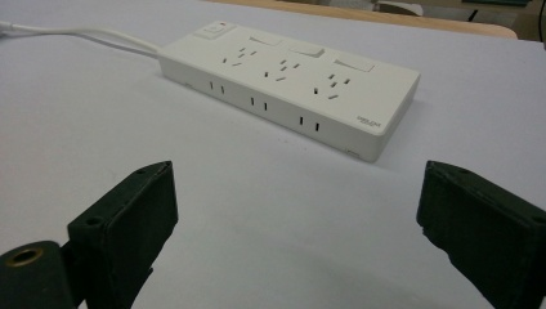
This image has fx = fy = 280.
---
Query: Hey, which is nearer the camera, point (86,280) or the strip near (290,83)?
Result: point (86,280)
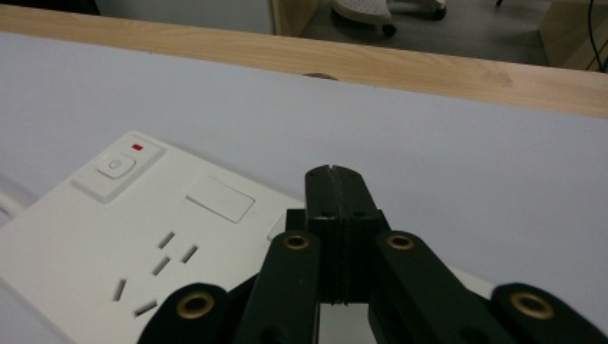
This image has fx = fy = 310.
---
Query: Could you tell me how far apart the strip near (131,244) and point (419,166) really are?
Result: 5.8 inches
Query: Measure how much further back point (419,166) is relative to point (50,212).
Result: 1.5 inches
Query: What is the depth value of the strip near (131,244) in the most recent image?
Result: 4.9 inches
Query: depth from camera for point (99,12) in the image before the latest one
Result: 16.0 inches
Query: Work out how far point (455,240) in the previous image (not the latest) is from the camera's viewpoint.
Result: 3.1 inches
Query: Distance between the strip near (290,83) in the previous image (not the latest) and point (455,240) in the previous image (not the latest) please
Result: 6.1 inches
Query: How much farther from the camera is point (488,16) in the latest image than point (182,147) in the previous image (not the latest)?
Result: 59.4 inches
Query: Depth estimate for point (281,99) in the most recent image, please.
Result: 8.8 inches
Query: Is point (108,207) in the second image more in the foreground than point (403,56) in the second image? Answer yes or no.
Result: yes
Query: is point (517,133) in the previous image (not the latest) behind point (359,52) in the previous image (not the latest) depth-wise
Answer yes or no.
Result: no
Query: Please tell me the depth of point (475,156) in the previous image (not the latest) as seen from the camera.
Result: 7.2 inches
